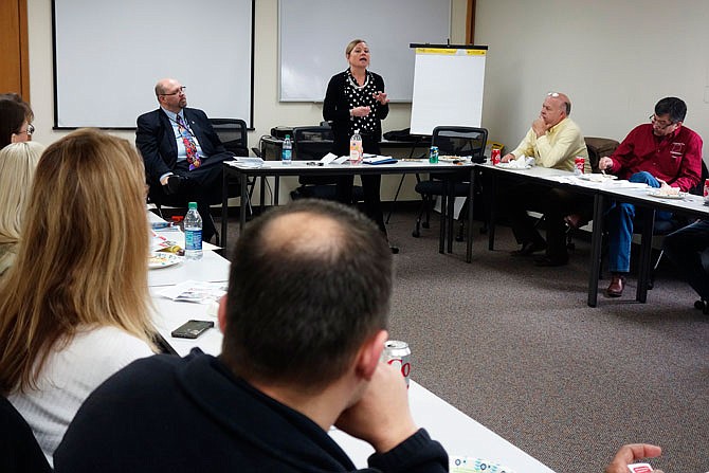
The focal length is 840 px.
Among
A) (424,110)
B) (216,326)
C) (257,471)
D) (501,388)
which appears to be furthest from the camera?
(424,110)

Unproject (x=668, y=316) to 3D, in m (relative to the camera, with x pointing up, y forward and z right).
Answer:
(-0.47, 4.90, 1.82)

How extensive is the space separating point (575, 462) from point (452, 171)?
3.49 metres

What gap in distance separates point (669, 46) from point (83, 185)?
568 cm

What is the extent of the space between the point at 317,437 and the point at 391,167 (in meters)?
5.09

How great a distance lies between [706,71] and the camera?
238 inches

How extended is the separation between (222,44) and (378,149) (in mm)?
1916

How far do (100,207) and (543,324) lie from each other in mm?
3487

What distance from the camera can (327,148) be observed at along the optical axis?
23.5 ft

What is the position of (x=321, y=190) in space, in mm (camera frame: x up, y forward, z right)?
(370, 6859, -271)

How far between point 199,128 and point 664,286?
345 cm

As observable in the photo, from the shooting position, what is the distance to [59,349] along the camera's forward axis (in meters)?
1.54

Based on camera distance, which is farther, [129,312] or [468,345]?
[468,345]

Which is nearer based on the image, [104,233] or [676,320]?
[104,233]

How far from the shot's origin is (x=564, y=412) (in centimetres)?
347

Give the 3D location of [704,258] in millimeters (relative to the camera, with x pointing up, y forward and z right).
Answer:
(-131, 4992, 2068)

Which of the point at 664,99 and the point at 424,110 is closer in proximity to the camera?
the point at 664,99

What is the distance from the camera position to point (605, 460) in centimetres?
303

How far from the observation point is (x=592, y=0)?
7129 millimetres

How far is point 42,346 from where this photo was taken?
5.07 feet

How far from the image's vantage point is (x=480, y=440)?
1.64m

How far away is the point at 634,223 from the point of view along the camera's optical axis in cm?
549

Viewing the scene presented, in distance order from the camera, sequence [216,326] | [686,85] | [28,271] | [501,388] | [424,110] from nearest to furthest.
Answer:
[28,271]
[216,326]
[501,388]
[686,85]
[424,110]
